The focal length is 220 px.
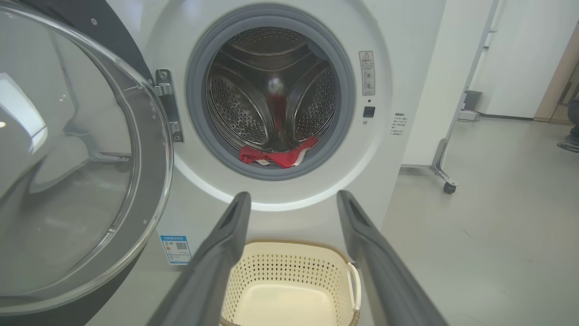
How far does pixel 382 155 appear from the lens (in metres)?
0.47

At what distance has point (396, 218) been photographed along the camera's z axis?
0.89 m

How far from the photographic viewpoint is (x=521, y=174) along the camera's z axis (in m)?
1.33

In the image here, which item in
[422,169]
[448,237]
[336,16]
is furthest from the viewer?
[422,169]

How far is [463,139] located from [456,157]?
0.57m

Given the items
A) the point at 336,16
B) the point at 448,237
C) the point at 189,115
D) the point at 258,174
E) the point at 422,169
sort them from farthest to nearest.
the point at 422,169 > the point at 448,237 > the point at 258,174 > the point at 189,115 > the point at 336,16

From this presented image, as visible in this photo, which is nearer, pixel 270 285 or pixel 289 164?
pixel 289 164

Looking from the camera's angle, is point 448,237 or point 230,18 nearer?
point 230,18

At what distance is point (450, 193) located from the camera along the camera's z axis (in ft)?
3.56

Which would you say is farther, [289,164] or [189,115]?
[289,164]

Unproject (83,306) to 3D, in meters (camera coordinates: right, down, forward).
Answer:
(-0.253, 0.162, 0.256)

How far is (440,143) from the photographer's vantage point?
44.36 inches

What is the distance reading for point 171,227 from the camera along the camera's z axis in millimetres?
541

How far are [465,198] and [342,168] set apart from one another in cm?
92.1

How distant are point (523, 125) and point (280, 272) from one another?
374.0 centimetres

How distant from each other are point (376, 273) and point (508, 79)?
11.907 feet

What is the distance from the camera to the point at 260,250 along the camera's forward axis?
0.55 m

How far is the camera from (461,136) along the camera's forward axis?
6.559 ft

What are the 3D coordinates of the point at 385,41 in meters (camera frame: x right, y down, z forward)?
(0.162, -0.228, 0.373)

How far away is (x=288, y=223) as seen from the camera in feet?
1.80

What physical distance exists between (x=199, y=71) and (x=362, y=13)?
298 mm

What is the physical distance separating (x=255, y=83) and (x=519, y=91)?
3.48 meters

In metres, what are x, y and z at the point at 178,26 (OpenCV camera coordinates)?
(-0.190, -0.251, 0.367)
